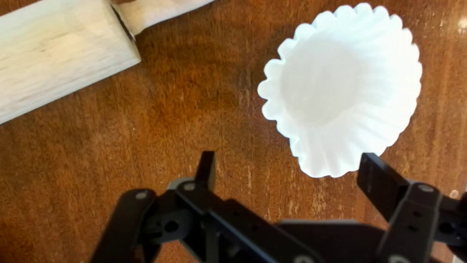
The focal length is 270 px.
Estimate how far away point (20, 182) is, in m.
0.224
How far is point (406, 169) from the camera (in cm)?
33.2
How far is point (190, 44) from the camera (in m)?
0.229
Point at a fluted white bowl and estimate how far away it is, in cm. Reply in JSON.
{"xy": [339, 88], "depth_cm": 26.3}
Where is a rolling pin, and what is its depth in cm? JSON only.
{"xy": [67, 37], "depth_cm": 15.8}
